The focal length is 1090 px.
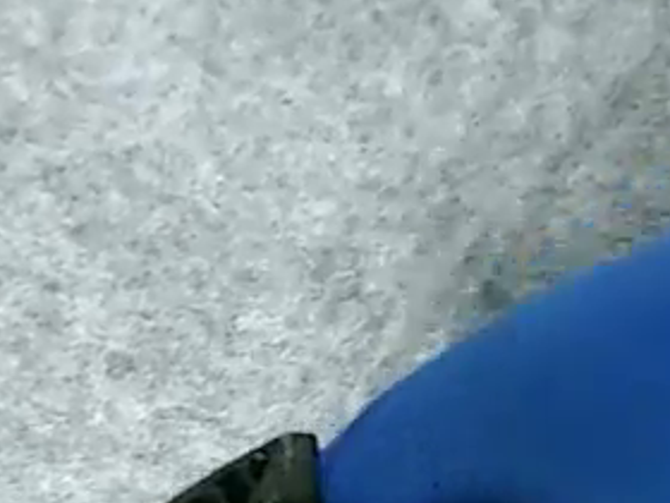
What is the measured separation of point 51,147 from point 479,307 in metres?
0.063

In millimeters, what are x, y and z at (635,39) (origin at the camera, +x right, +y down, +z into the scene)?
(38, -27, 138)

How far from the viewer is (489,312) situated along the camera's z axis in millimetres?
155

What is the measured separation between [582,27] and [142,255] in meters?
0.066

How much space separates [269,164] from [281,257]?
14mm

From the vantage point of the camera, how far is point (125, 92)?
0.468ft

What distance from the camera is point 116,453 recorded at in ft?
0.545

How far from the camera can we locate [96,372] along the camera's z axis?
0.526ft

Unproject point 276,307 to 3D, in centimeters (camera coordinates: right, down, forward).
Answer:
(-0.8, 0.8, 15.5)

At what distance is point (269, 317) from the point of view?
15.6cm

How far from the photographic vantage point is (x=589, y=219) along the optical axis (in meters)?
0.148

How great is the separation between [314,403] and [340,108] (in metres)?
0.045

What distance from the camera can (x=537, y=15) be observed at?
137 mm

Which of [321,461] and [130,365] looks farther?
[130,365]

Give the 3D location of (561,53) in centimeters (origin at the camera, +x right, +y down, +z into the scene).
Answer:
(2.9, -2.5, 13.9)

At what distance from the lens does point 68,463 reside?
0.167 meters

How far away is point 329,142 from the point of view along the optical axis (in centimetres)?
14.5

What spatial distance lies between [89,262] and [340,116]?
0.041 metres

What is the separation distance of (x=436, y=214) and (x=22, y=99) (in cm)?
5.6
